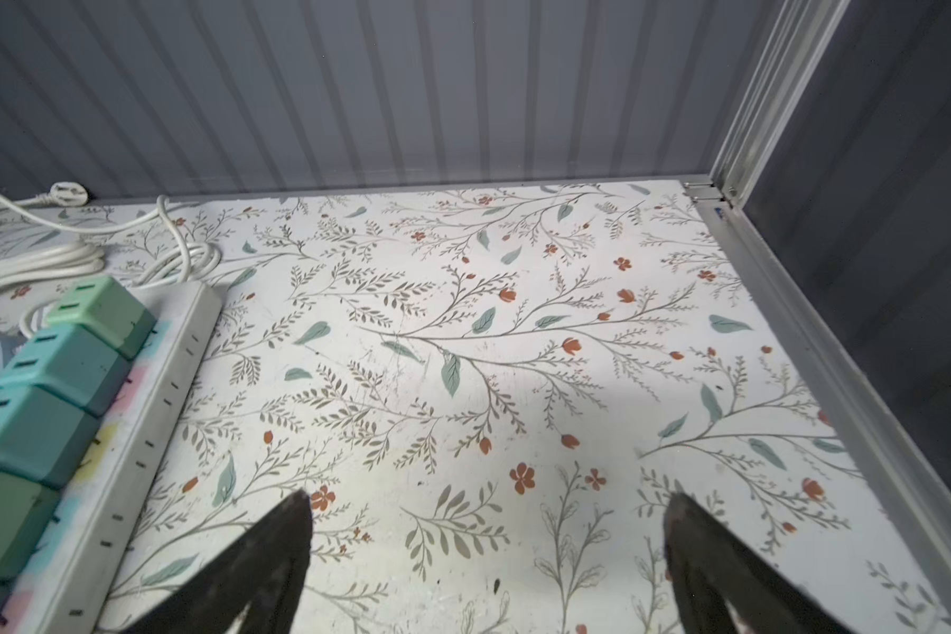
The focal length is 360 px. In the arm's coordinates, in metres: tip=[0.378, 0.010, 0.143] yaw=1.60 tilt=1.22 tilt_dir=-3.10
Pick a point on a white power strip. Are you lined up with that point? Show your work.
White power strip: pixel (154, 428)
Where the gripper would land, going straight down: (492, 591)
Offset right in the image ≈ -0.230 m
Offset up in the image ≈ 0.085 m
Image right, in the arm's axes = (cos(yaw), sin(yaw)) = (cos(1.60), sin(1.60)) = (-0.029, 1.000)
Image up, in the arm's axes = (-sin(yaw), cos(yaw)) = (-1.000, -0.029)
Move = offset right × image right + offset up × image up = -0.230 × (-0.029, 1.000) + 0.085 × (-1.000, -0.029) = (-0.078, -0.232) m
Target = tip + move = (0.378, 0.010) + (-0.078, -0.232) = (0.300, -0.222) m
Distance to move = √((-0.078)² + (-0.232)²) = 0.245 m
Lined up (within 0.02 m)? 0.245 ≥ 0.02, so no
